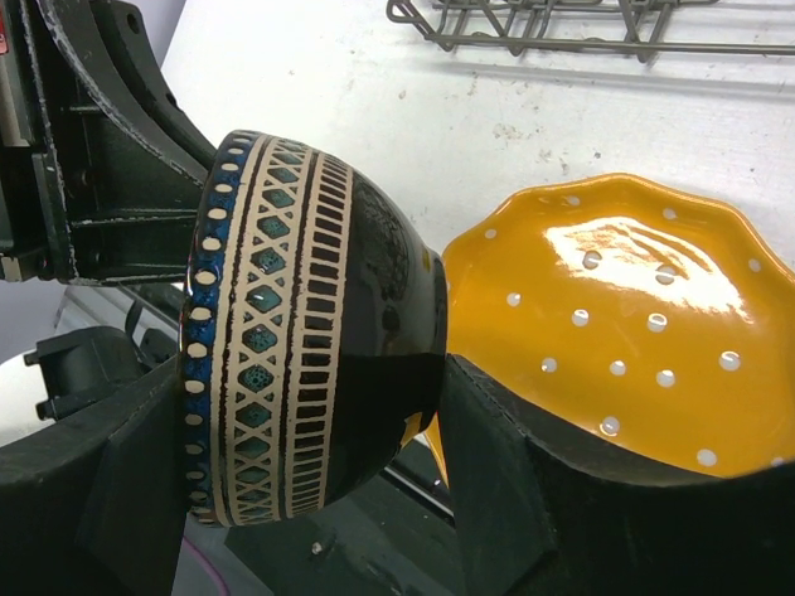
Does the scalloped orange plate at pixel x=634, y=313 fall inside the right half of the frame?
yes

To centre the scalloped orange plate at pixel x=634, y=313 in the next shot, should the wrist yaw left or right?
right

